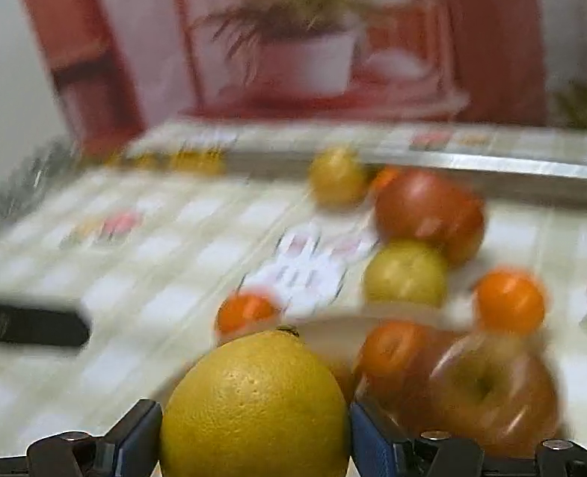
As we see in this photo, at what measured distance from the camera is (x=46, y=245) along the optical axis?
50.0cm

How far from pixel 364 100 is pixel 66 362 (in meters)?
0.58

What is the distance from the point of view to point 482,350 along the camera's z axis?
0.19 meters

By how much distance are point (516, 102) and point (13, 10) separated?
1188mm

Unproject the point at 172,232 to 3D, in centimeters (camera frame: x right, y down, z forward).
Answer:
(-10.2, -0.5, 46.6)

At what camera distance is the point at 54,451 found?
0.09m

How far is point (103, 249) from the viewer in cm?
46.6

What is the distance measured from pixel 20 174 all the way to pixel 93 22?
309 millimetres

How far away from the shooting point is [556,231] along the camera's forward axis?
353mm

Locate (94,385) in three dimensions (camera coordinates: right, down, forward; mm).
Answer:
(-120, 88, 315)

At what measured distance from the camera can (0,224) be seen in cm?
70.4

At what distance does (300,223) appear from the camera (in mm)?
433

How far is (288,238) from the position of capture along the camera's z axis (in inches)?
16.36

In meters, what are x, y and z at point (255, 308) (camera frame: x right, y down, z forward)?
(-0.021, 0.038, 0.300)

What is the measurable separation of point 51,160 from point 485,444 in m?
0.68

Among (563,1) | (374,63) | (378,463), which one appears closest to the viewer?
(378,463)

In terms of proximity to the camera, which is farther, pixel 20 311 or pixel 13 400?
pixel 13 400

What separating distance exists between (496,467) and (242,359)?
0.06 meters

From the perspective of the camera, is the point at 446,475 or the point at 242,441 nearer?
the point at 446,475

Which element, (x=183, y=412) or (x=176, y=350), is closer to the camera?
(x=183, y=412)

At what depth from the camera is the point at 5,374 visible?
339 mm

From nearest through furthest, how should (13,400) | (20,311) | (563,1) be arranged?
1. (20,311)
2. (13,400)
3. (563,1)

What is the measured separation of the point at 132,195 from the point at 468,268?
1.159 feet
